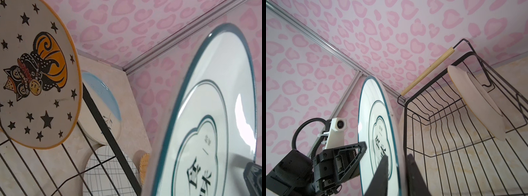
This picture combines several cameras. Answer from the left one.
depth of the spot at x=82, y=15: 615 mm
camera distance difference the spot at x=45, y=139 vs the spot at x=179, y=87: 262 mm
viewer distance to the spot at x=150, y=6: 682 mm
range the spot at x=66, y=12 to the starred plate near x=22, y=66: 289 mm
nearer item, the spot at x=132, y=137 vs the starred plate near x=22, y=66: the starred plate near x=22, y=66
the spot at x=66, y=12 depth (from camera): 586 mm
